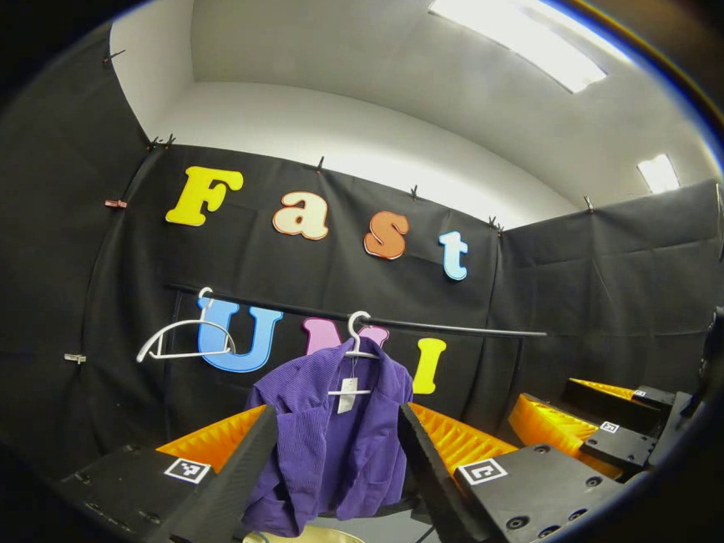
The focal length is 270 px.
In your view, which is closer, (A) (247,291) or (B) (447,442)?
(B) (447,442)

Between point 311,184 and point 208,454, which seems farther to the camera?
point 311,184

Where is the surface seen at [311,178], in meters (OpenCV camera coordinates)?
(-0.233, -0.504, 1.181)

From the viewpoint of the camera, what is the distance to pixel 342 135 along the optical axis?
155.9 centimetres

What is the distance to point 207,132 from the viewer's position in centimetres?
123.5

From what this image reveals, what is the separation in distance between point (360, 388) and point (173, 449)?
528 mm

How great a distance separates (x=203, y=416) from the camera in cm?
77.4

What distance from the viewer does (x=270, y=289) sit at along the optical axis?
3.230 feet

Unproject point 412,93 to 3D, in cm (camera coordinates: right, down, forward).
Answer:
(43.0, -156.7, 162.0)

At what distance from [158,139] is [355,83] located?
59.27 inches

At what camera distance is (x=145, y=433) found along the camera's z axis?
25.46 inches

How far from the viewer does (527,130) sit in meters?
1.569

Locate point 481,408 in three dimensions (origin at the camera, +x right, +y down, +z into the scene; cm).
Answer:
(59.7, 73.4, 104.4)

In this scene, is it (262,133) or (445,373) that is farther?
(262,133)

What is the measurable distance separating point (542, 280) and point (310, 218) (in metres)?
1.081

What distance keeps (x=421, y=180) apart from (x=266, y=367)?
1.496 meters

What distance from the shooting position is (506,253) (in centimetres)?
131.6

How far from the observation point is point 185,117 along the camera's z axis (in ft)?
3.980

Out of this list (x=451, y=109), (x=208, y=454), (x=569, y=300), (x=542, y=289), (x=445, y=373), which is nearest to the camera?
(x=208, y=454)

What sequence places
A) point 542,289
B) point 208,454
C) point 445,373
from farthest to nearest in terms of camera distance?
point 445,373 → point 542,289 → point 208,454

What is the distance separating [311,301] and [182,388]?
2.225 ft

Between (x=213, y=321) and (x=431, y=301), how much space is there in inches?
36.81

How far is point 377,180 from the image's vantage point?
1.349 m
